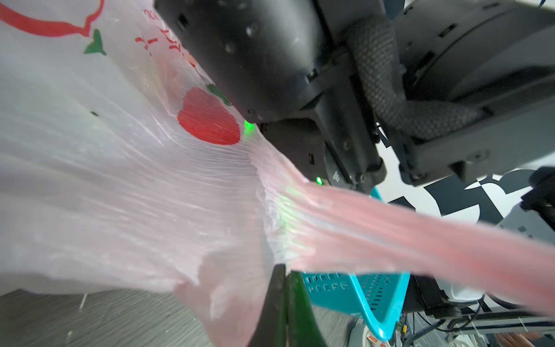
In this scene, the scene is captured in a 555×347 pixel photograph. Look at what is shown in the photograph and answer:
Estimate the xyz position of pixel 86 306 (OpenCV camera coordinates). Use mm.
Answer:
(-134, 89, 131)

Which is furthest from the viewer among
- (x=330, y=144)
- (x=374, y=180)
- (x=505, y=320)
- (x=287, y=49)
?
(x=505, y=320)

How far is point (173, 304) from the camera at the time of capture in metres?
0.166

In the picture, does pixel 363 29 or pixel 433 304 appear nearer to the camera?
pixel 363 29

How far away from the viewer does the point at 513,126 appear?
0.221 feet

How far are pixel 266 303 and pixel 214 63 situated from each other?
82 mm

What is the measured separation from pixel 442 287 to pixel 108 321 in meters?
0.491

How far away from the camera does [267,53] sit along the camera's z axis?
2.48 inches

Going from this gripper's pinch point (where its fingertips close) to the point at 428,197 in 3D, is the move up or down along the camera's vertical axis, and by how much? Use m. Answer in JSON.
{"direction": "down", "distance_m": 0.051}

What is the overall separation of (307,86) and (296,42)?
0.57 inches

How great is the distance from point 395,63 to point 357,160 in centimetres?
4.8

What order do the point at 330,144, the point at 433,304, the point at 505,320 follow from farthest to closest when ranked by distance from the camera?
1. the point at 505,320
2. the point at 433,304
3. the point at 330,144

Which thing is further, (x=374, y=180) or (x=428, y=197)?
(x=428, y=197)

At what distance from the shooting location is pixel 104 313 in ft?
0.446

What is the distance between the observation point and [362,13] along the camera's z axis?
0.215 feet

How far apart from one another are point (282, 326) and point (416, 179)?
0.083m

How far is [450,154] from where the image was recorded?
7.7 cm

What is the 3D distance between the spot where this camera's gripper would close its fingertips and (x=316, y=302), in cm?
18.5

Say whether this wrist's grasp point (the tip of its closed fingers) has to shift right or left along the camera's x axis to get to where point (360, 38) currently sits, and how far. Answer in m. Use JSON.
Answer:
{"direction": "right", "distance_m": 0.027}

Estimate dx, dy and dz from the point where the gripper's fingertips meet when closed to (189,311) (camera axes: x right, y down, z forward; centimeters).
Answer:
(-8.3, 6.9, 7.7)

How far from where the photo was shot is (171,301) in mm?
165

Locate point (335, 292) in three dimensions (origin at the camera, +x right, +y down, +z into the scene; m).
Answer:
(0.056, 0.132, 0.215)

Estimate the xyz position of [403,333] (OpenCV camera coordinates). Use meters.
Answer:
(0.246, 0.325, 0.402)

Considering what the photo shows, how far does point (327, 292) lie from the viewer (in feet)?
0.733

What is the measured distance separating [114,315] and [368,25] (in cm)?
22.2

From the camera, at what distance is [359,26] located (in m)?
0.066

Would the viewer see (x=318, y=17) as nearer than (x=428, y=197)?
Yes
